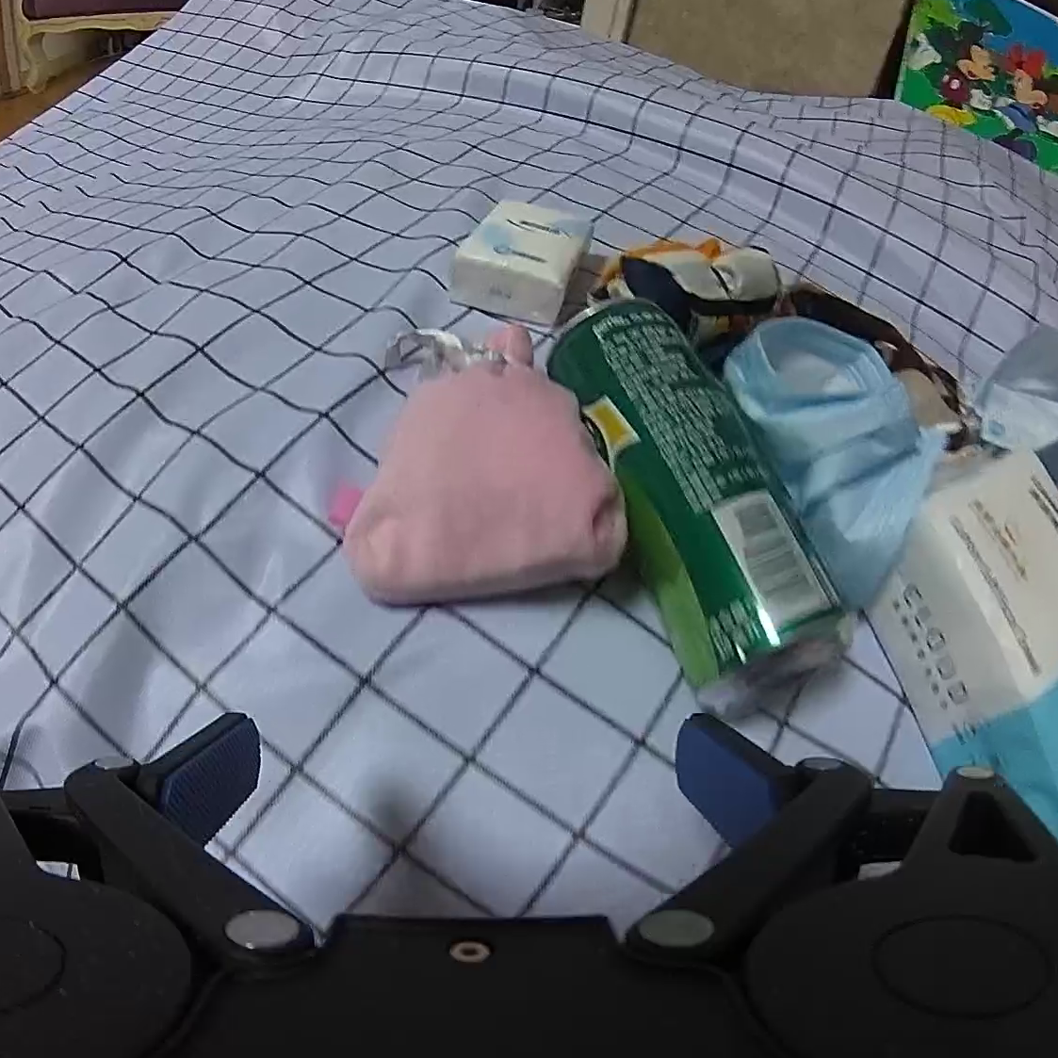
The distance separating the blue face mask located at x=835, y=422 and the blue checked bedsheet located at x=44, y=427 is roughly 309 millimeters.
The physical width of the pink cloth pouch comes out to 85 millimeters.
